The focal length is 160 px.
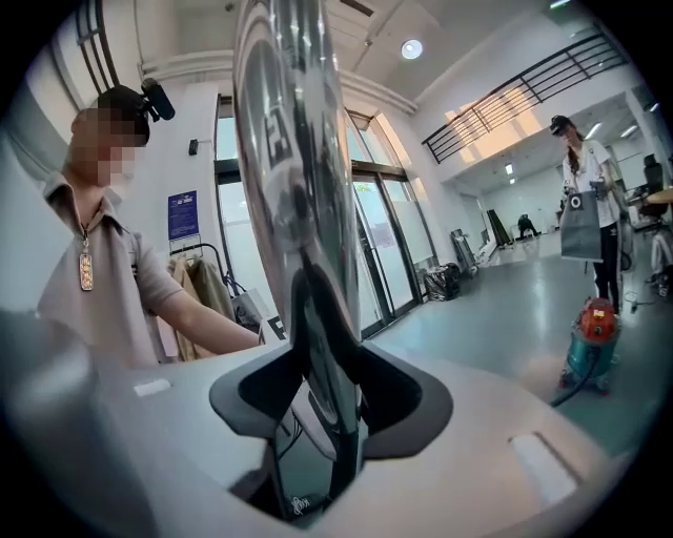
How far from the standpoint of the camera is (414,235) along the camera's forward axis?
2.787m

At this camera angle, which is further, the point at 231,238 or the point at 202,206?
the point at 231,238

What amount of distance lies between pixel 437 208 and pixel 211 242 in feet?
12.442

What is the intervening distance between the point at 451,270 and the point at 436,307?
2.328 ft

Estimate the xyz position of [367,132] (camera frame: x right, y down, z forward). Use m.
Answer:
(0.843, -3.213, 3.210)

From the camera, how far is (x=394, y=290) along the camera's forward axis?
2345 millimetres

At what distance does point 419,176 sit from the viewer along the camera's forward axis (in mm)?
2802

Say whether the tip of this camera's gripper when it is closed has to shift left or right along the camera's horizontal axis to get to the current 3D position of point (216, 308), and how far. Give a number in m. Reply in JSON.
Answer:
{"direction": "left", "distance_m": 0.689}

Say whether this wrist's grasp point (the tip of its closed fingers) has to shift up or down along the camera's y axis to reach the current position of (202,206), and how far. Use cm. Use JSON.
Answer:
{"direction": "up", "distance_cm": 58.9}

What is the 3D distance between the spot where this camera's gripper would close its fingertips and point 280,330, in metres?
0.110

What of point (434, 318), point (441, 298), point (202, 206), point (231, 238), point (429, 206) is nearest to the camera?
point (202, 206)

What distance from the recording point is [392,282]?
234.9 cm

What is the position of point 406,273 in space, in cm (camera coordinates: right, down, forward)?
(122.7, 16.1, 252.8)

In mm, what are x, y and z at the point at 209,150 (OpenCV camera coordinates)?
(-1346, -1240, 1257)

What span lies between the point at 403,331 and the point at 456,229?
9.257ft

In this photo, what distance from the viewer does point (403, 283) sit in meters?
2.454

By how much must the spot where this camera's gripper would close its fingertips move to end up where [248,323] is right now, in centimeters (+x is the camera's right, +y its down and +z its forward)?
(-60.0, 37.2, 92.7)

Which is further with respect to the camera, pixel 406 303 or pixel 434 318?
pixel 406 303

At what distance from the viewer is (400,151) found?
9.601ft

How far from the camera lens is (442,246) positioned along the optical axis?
2.797 meters

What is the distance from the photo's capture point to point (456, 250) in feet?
9.546

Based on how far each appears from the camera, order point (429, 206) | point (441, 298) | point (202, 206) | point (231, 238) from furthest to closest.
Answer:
point (429, 206) → point (441, 298) → point (231, 238) → point (202, 206)

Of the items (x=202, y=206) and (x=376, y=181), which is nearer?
(x=202, y=206)

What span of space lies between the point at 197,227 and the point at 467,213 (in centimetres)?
607.2

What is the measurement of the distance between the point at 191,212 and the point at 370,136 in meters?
4.037

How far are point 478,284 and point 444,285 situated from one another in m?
0.840

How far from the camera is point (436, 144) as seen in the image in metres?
3.119
